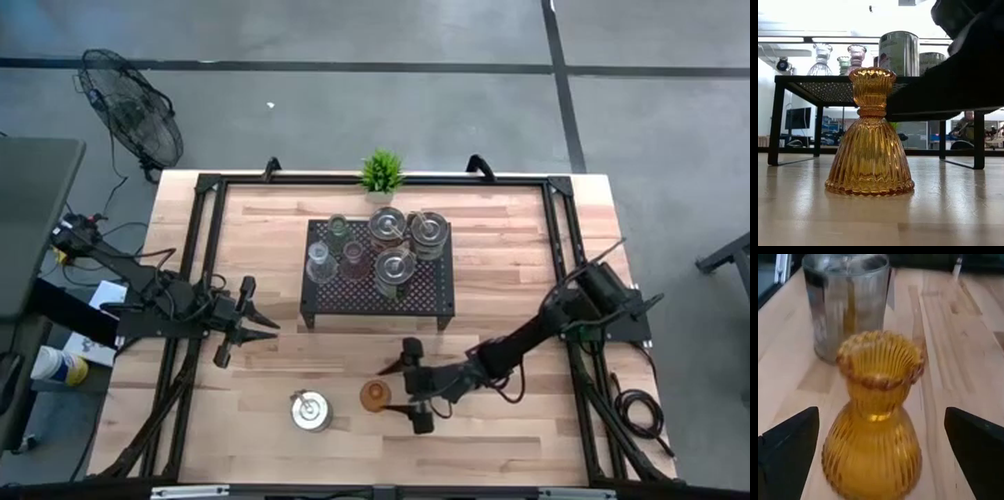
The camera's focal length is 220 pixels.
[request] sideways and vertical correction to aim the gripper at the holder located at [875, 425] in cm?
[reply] Left 0.5 cm, down 0.8 cm
